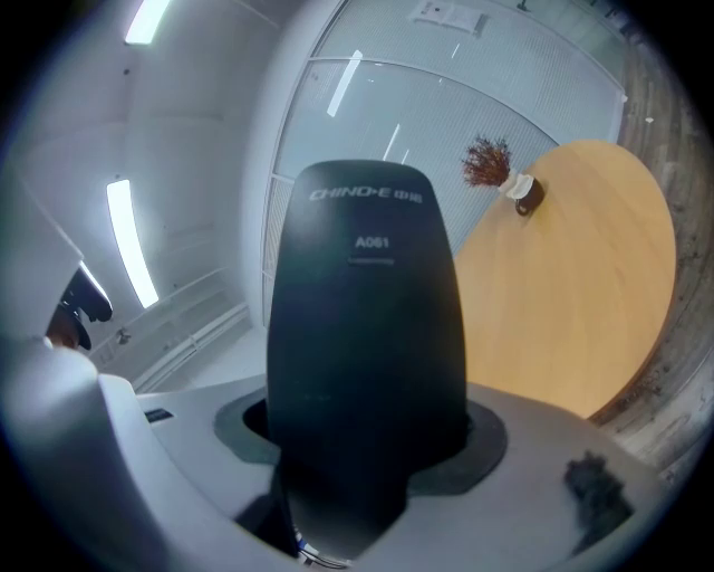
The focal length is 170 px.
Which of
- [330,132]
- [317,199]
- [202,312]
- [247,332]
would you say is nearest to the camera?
[317,199]

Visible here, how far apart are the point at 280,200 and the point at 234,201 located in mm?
810

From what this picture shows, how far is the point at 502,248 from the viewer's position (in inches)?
17.84

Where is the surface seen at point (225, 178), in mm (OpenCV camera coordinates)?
(-1581, -1273, 1486)

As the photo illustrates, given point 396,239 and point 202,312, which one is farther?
point 202,312

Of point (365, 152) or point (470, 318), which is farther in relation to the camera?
point (365, 152)

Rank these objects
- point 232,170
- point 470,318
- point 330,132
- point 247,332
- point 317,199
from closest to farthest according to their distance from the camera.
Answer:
point 317,199 < point 470,318 < point 330,132 < point 232,170 < point 247,332

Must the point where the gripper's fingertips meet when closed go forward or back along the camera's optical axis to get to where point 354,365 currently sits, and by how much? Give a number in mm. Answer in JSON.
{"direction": "back", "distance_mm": 51}

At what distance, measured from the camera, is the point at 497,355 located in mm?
281

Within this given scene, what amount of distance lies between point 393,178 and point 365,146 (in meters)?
1.25

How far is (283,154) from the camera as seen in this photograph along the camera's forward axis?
116.8 cm

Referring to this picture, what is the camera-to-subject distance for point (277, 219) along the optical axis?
4.856ft

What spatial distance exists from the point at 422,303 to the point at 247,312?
3019mm

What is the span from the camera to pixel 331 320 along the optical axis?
60 mm

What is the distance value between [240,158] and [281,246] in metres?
2.23

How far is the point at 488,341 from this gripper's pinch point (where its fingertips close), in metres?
0.39

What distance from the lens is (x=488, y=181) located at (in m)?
0.49

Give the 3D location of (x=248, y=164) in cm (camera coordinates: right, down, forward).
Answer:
(-115.9, -126.0, 134.7)

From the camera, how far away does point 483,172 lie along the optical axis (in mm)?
462

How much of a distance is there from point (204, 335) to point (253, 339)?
31.90 inches

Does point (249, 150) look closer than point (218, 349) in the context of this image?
Yes

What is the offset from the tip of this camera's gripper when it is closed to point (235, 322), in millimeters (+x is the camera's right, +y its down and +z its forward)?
(-1872, 506, 2099)

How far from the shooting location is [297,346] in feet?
0.19

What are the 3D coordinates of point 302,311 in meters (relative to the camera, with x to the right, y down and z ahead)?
(-0.021, 0.010, 0.061)

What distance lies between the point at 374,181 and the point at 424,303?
0.209 ft

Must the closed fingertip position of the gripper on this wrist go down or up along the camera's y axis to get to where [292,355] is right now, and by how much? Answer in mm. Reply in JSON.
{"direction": "up", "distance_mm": 27}

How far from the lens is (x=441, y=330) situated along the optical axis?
0.197 feet
